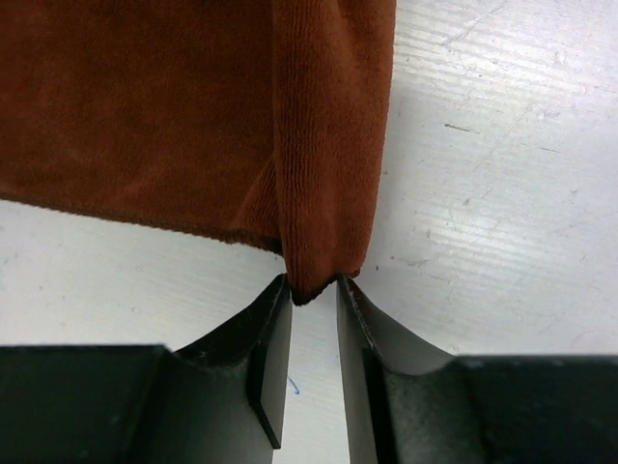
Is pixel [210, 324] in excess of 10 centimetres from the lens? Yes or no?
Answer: Yes
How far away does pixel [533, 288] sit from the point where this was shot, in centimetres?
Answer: Approximately 16.2 centimetres.
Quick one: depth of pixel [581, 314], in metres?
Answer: About 0.162 metres from the camera.
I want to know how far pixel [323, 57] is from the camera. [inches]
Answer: About 5.0 inches.
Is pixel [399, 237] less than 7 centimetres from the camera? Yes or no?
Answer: No
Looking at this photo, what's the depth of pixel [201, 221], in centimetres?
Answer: 17.1 centimetres or so.
